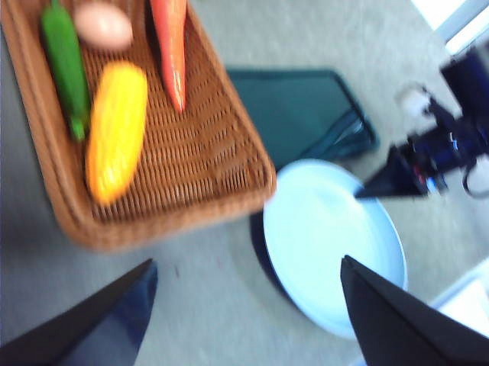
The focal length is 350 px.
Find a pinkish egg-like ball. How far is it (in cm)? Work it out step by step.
Location: (103, 25)
Opposite edges: (76, 26), (131, 26)
Size in the image = 131 − 76 = 55 px
Actual size ≈ 5.6 cm
Depth = focal length × actual size / size in the image = 350 × 5.6 / 55 = 35.6 cm
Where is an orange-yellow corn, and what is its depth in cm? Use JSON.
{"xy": [115, 130], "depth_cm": 30.1}
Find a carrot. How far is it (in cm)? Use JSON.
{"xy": [172, 46], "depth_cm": 38.7}
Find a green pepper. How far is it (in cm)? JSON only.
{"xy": [65, 64], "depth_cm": 33.2}
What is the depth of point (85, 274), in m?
0.291
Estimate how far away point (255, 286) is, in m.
0.355
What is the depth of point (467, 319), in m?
0.476
